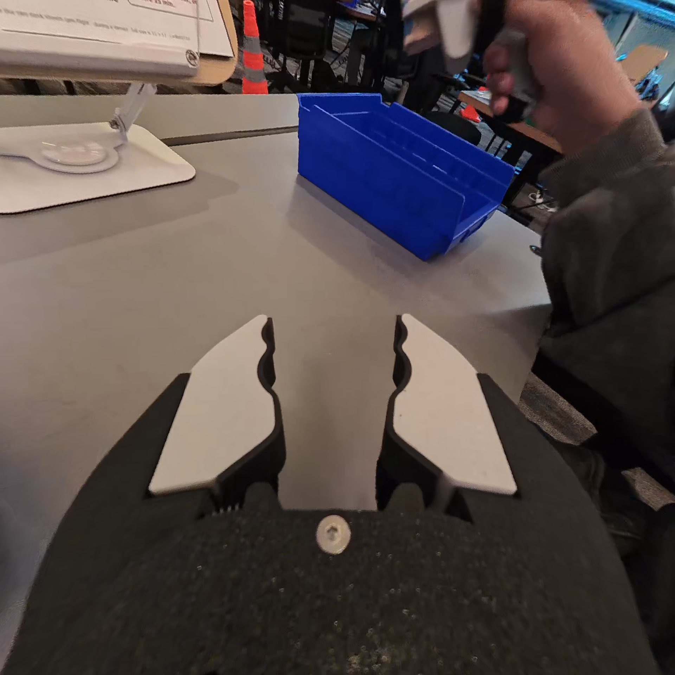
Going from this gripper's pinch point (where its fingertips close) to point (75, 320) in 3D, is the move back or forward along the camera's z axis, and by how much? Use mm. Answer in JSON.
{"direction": "forward", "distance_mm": 85}

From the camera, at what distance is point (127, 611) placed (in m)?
0.041

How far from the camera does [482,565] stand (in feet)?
0.149

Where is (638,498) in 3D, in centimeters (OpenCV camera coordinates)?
(34.5, 18.4, 32.4)

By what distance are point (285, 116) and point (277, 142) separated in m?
0.140

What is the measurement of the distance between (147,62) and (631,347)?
0.534 metres

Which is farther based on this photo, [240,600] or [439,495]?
[439,495]

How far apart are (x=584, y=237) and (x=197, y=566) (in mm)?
376

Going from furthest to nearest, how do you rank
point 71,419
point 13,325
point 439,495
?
point 13,325, point 71,419, point 439,495

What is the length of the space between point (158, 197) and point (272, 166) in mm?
199

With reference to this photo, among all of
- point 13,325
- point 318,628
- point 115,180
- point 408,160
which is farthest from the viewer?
point 408,160

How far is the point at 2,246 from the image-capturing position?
252 mm

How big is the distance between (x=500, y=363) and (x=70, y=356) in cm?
40.2

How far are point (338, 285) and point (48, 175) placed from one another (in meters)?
0.343

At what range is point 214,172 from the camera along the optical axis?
0.410 meters

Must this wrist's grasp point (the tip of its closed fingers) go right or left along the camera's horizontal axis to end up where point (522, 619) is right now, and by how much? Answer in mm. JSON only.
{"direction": "right", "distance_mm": 27}

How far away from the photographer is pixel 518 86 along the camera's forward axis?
273 mm

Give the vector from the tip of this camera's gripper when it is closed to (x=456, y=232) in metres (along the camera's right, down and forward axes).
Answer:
(0.157, -0.128, 0.227)

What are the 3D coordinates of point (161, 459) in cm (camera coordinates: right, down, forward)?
(-4.0, 2.8, 6.5)

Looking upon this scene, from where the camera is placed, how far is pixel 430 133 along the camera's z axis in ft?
1.603

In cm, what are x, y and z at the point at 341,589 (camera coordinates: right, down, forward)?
(0.1, 3.8, 4.3)

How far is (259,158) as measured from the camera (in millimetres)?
471

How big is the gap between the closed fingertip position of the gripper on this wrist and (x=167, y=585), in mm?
113

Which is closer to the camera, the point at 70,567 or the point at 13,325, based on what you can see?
the point at 70,567

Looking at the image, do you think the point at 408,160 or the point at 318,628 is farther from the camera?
the point at 408,160

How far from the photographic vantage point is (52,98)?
0.417 metres

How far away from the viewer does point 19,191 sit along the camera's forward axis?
290mm
